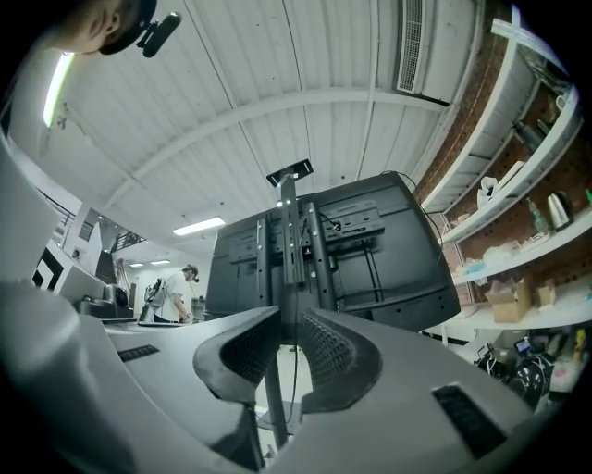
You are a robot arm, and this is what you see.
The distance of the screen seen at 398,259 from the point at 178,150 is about 2223 mm.
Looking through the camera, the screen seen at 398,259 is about 427 mm away.
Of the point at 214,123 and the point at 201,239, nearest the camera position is the point at 214,123.
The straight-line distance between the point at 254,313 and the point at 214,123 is 1772 mm.
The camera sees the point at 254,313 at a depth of 95 mm.
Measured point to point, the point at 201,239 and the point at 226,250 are 3165 mm apart.
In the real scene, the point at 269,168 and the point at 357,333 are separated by 2156 mm, point to point.
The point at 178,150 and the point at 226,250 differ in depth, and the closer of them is the point at 226,250.
